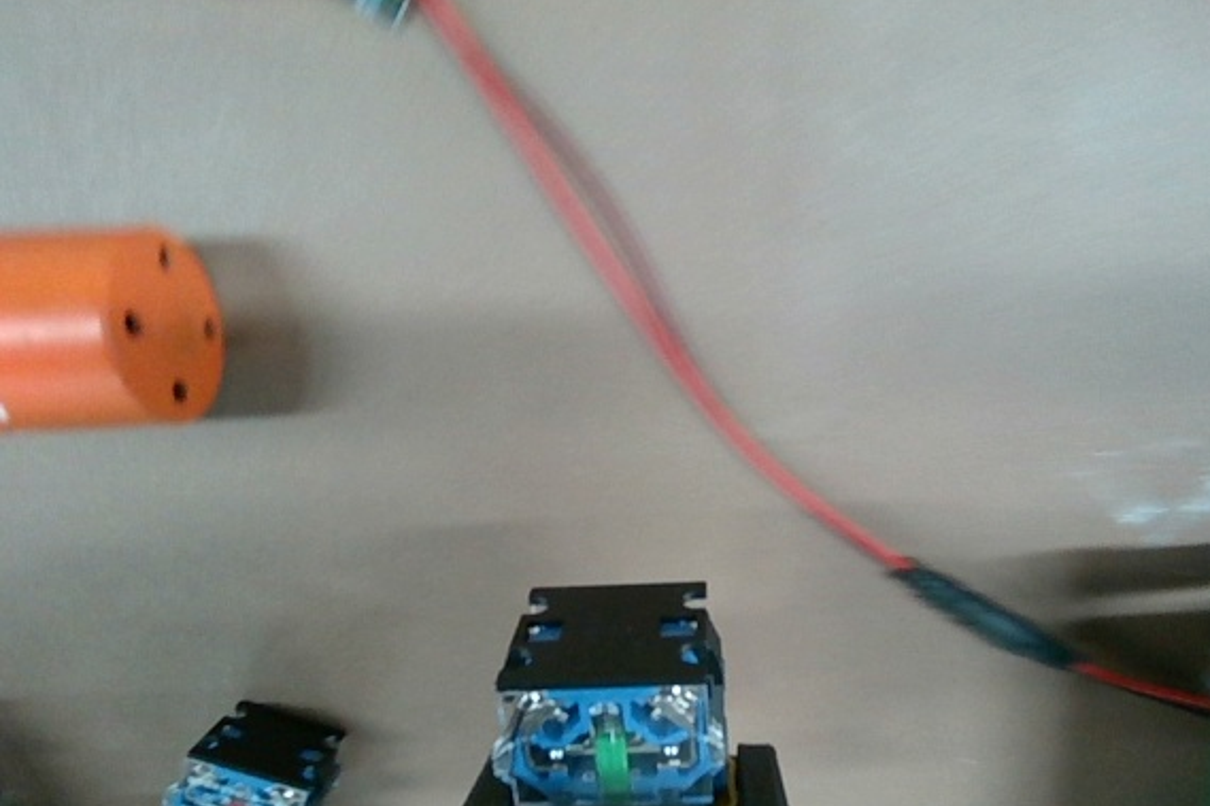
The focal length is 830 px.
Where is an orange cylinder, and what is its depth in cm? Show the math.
Position in the image: (111, 320)
Opposite edges: (107, 233), (113, 425)
Apparent span = √((113 - 107)² + (425 - 233)²) = 192 px
Actual span ≈ 4.2 cm
Distance = focal length × actual span / apparent span = 830 × 4.2 / 192 = 18.2 cm
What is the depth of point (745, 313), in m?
0.214
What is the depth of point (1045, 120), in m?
0.203
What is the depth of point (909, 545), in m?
0.233
